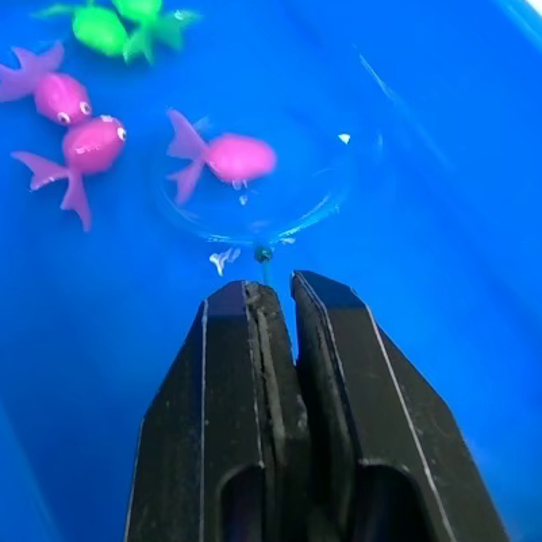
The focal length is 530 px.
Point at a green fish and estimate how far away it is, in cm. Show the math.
Pixel: (138, 2)
Edges: (116, 8), (180, 49)
Size in pixels = √((180 - 116)² + (49 - 8)²) = 76 px
True size ≈ 2.8 cm
Depth = focal length · true size / size in pixels = 530 · 2.8 / 76 = 19.5 cm
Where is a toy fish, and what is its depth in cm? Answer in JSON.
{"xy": [93, 143], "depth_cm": 17.1}
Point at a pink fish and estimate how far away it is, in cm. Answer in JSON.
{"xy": [62, 103], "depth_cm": 17.6}
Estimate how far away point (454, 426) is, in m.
0.06
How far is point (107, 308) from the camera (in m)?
0.16
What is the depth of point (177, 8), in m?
0.21
